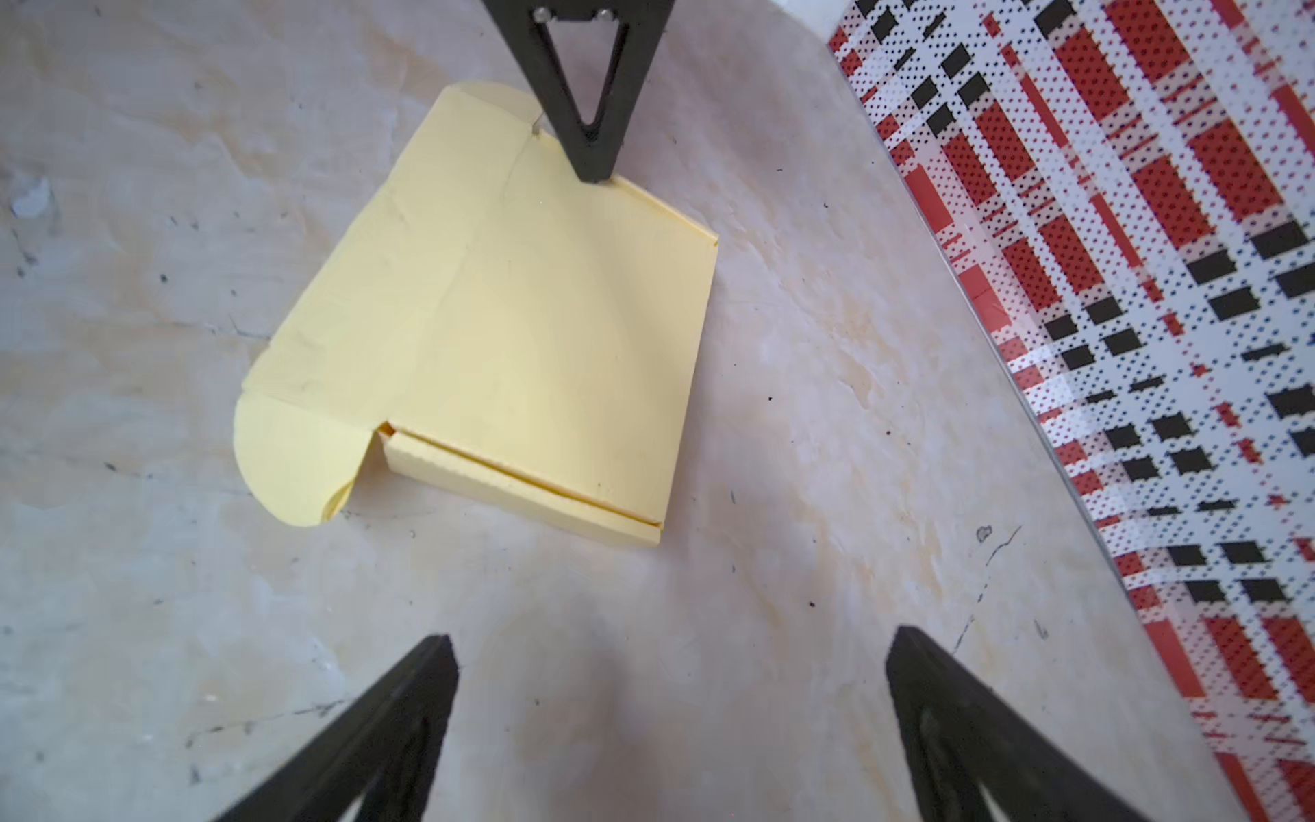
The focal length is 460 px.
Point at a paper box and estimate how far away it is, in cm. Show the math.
Location: (542, 320)
Edges: (308, 287), (694, 362)
Apparent size = sqrt((694 - 308)^2 + (362 - 287)^2) = 393 px
True size: about 14.4 cm
Distance = focal length * true size / apparent size = 460 * 14.4 / 393 = 16.9 cm
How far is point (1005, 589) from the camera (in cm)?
33.0
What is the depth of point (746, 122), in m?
0.36
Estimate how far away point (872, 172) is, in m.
0.43
